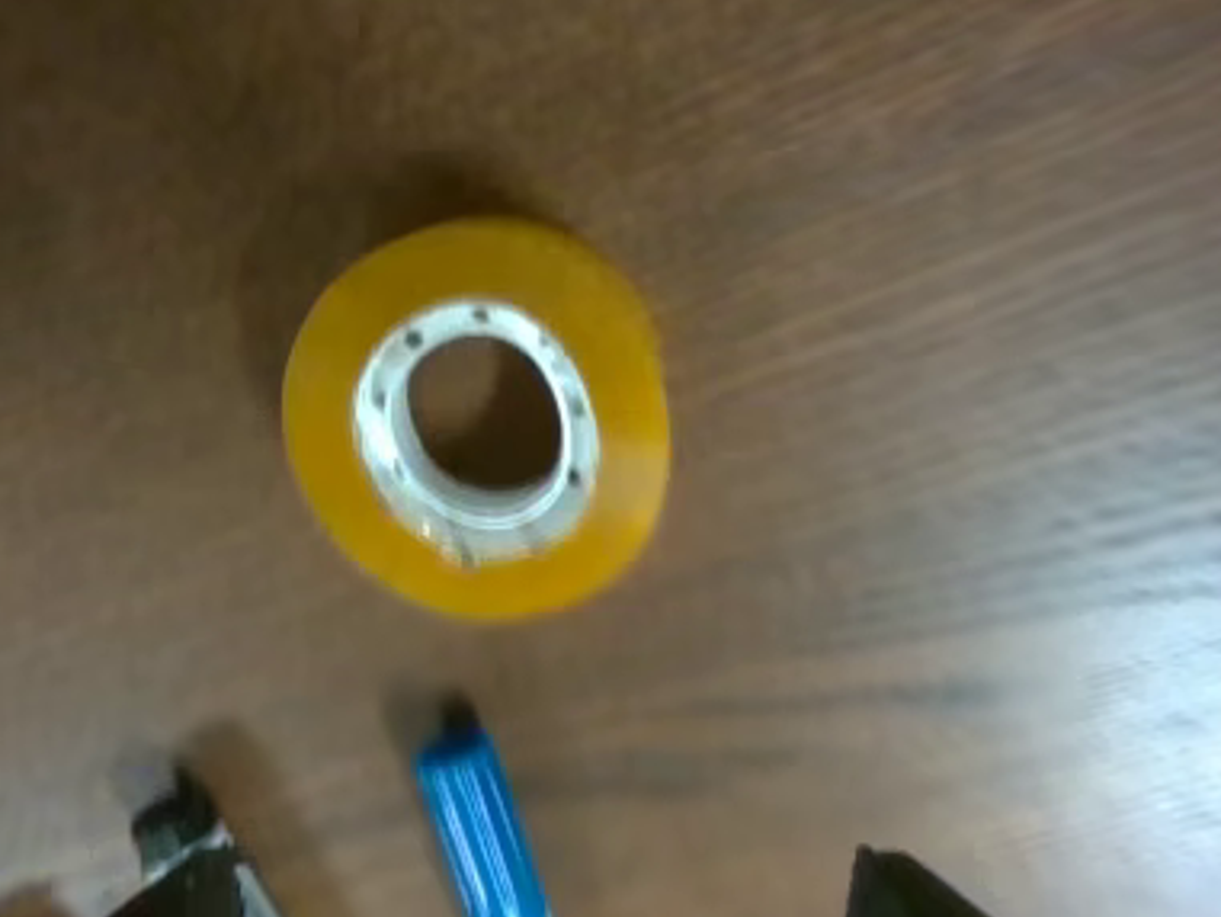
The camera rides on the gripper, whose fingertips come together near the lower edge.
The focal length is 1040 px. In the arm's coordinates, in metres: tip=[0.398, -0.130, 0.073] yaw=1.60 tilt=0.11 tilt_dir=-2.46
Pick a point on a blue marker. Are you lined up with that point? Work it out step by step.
Blue marker: at (459, 777)
Where the gripper would land: (585, 613)
Offset right in the image ≈ -0.020 m
Offset up in the image ≈ -0.033 m
Image right, in the arm's axes = (cos(yaw), sin(yaw)) = (cos(1.60), sin(1.60)) = (-0.029, 1.000)
Image up, in the arm's axes = (-sin(yaw), cos(yaw)) = (-1.000, -0.029)
Move = offset right · image right + offset up · image up = -0.020 · (-0.029, 1.000) + (-0.033) · (-1.000, -0.029) = (0.034, -0.019) m
Goal = tip + move = (0.398, -0.130) + (0.034, -0.019) = (0.432, -0.149) m
Distance to move = √(0.034² + (-0.019)²) = 0.039 m
Lined up (within 0.02 m)? 0.039 ≥ 0.02, so no
